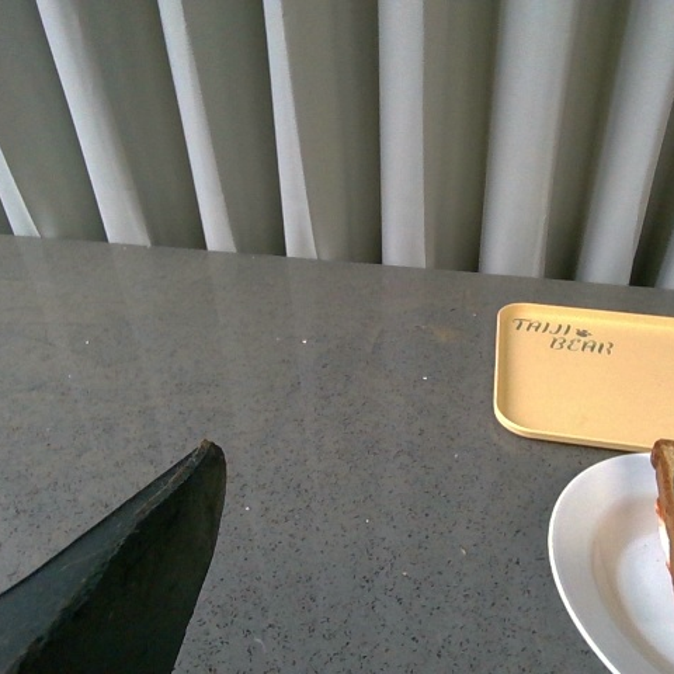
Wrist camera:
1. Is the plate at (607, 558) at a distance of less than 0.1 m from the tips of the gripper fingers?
No.
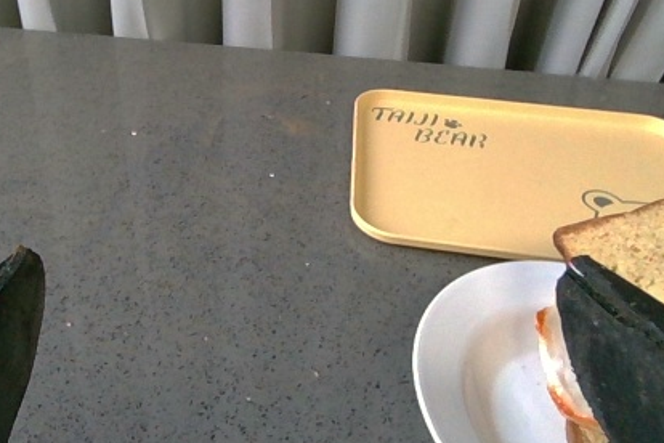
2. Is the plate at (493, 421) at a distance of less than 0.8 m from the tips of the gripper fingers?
Yes.
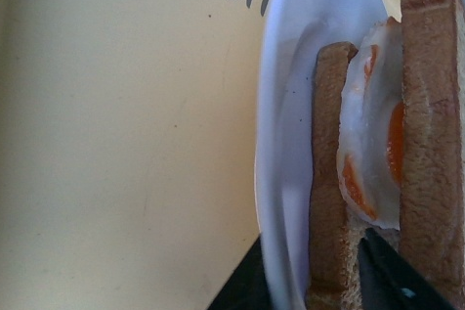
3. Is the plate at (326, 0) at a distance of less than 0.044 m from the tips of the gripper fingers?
No.
